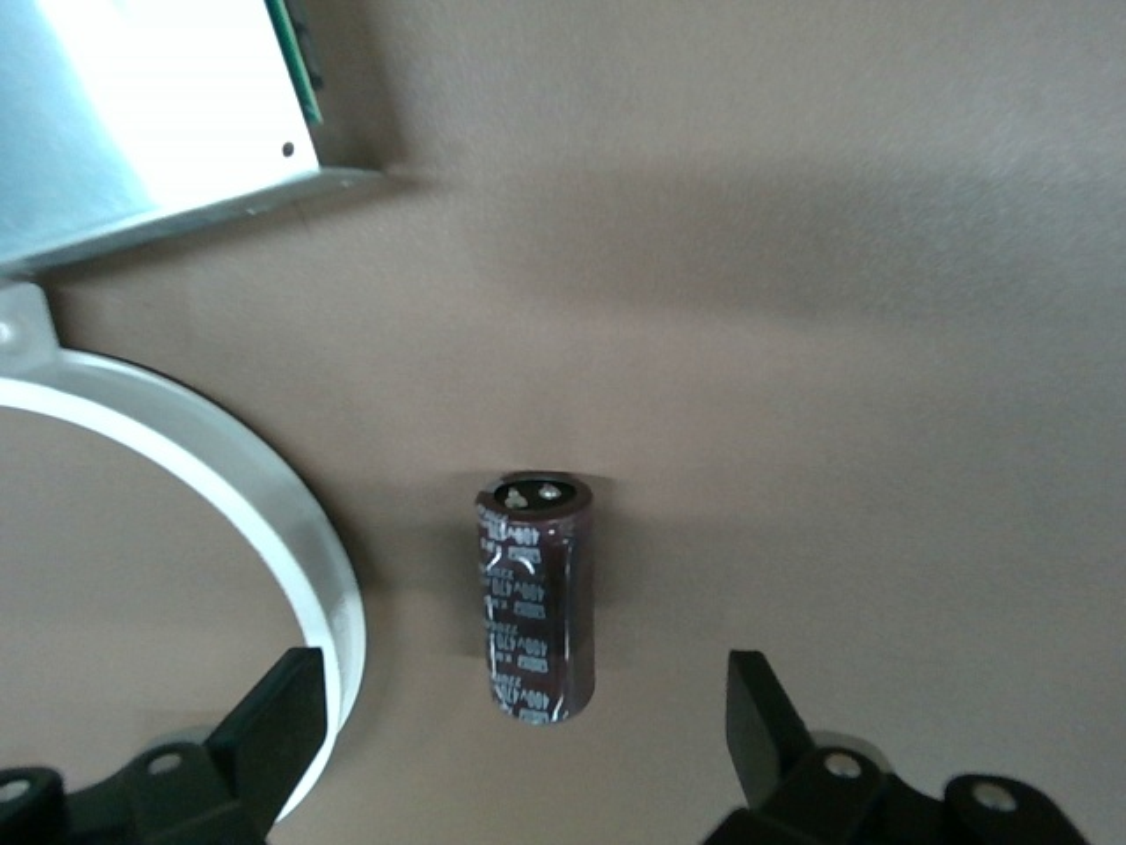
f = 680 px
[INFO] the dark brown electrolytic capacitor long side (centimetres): 6.6
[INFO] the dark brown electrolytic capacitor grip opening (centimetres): 2.8
